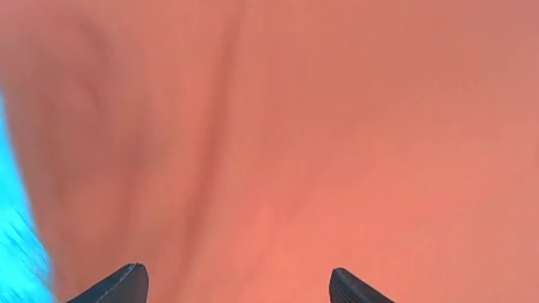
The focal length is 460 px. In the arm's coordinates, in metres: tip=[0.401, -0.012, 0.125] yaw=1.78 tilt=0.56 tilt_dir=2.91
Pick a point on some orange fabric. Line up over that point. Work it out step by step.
Orange fabric: pixel (245, 117)
Where the gripper would land: (182, 180)
Error right in the image ≈ 0.036 m
Error up in the image ≈ 0.033 m
Image right, in the arm's axes = (cos(yaw), sin(yaw)) = (cos(1.78), sin(1.78)) = (-0.208, 0.978)
Image up, in the arm's axes = (-sin(yaw), cos(yaw)) = (-0.978, -0.208)
Move = error right * image right + error up * image up = 0.036 * (-0.208, 0.978) + 0.033 * (-0.978, -0.208) = (-0.040, 0.028) m
Goal = tip + move = (0.401, -0.012) + (-0.040, 0.028) = (0.361, 0.016) m
Distance to move = sqrt((-0.040)^2 + 0.028^2) = 0.049 m
Lined up before moving (within 0.02 m)? 0.049 >= 0.02, so no
